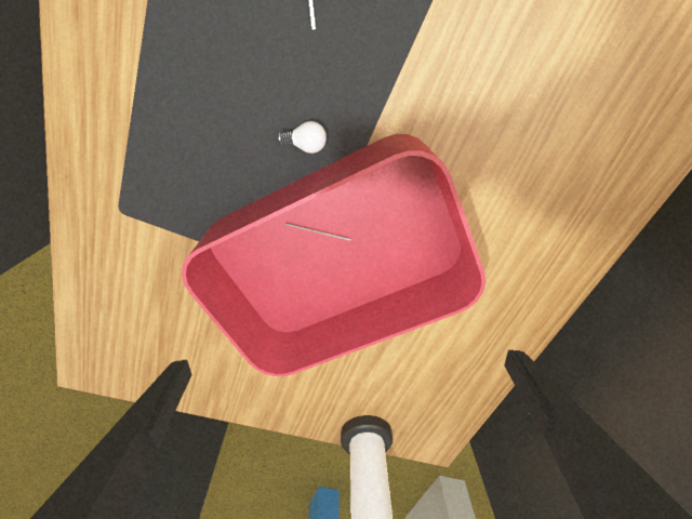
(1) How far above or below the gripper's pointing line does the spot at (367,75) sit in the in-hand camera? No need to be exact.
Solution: Estimate: 7 cm up.
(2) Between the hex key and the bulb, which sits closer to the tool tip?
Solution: That would be the bulb.
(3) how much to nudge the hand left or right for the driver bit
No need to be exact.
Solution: Roughly 3 cm to the left for the driver bit.
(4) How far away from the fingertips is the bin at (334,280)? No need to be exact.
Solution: 36 cm, roughly.
